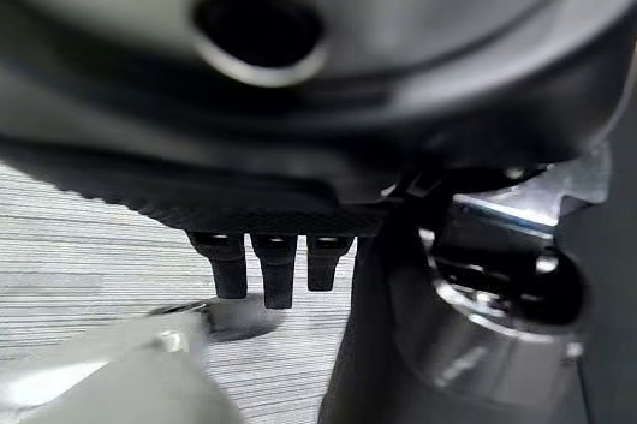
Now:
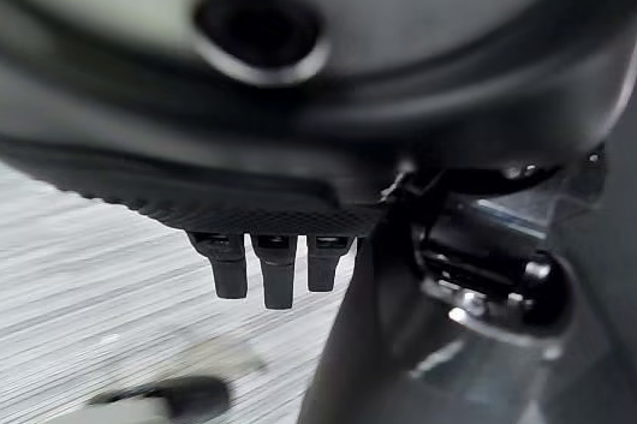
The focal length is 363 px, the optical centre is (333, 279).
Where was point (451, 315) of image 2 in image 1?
moved
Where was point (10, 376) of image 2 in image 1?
[57, 264]
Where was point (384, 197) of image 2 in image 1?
on the gripper
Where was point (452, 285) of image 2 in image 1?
moved
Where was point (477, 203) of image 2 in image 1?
moved
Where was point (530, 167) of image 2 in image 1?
on the gripper
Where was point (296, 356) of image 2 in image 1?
[309, 343]
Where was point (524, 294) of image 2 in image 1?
on the gripper
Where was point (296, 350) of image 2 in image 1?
[311, 337]
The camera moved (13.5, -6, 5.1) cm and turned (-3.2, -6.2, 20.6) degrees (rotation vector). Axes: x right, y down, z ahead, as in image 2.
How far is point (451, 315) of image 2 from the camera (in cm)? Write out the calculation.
Match in image 1: it moved, so can't triangulate
Depth ≈ 6.5 cm
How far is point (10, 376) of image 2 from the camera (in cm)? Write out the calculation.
Match in image 1: (57, 264)
Lens distortion: small
Corrected for the turn = (57, 264) rotated by (3.2, 6.2, -20.6) degrees = (122, 330)
Disparity in x = 122 − 10 = 112 px
Pixels from centre = 122 − 333 = -211 px
Depth = (focal length × move right − pixels from centre × move ahead) ÷ disparity = (363 × 13.5 − (-211) × 5.1) ÷ 112 = (4900.5 − (-1076.1)) ÷ 112 = 5976.6 ÷ 112 = 53.4 cm
